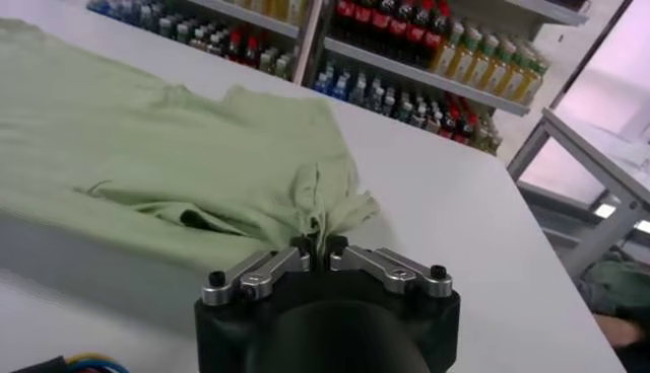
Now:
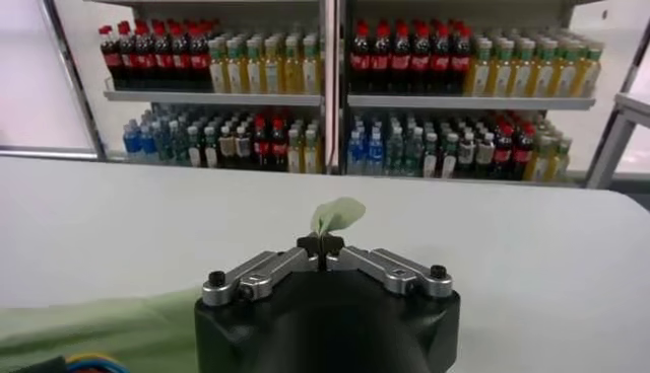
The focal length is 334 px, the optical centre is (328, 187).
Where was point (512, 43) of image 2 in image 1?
[480, 36]
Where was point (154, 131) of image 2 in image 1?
[124, 10]
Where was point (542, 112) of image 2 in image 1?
[490, 110]
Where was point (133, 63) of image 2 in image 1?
out of view
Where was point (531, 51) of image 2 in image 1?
[493, 48]
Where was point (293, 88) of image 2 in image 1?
[276, 12]
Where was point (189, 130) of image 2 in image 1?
[161, 21]
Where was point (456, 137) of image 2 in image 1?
[411, 107]
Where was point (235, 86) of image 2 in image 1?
out of view
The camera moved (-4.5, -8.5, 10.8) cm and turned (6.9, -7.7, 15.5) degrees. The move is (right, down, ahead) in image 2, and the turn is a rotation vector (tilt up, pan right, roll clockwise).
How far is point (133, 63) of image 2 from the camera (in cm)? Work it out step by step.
Same point in image 1: out of view, so can't triangulate
Depth by eye ~ 130.0 cm
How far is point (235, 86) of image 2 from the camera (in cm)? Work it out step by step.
Same point in image 1: out of view, so can't triangulate
Depth by eye ~ 130.9 cm
